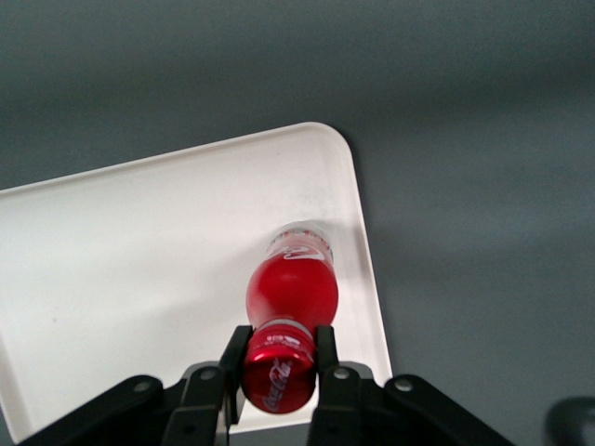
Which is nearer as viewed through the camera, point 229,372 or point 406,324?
point 229,372

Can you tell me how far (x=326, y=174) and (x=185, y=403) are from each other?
0.776 ft

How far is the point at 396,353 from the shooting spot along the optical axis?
0.33 m

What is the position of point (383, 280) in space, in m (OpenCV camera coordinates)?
(0.073, 0.051, 0.320)

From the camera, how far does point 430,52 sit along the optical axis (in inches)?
11.45

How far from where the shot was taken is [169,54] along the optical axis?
301 mm

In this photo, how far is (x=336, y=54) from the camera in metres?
0.29

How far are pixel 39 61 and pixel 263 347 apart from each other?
0.34 m

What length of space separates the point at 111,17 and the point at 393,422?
0.36 metres

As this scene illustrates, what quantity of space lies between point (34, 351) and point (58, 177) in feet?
0.57

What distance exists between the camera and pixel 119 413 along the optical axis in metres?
0.09

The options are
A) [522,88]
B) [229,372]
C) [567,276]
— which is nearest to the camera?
[229,372]

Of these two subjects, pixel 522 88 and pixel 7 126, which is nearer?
pixel 522 88

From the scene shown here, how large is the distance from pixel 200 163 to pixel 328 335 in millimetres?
219

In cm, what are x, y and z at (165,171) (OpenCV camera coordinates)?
(-12.0, -4.6, 31.4)

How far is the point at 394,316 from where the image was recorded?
0.33 m

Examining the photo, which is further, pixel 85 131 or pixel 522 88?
pixel 85 131

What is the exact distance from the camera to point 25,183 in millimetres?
323

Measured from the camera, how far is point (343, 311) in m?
0.32

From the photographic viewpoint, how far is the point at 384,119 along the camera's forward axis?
30.0cm

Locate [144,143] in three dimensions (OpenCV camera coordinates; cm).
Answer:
(-13.8, -7.0, 31.3)

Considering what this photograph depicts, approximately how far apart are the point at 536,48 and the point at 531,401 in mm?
312

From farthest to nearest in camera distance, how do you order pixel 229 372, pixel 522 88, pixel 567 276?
pixel 567 276
pixel 522 88
pixel 229 372
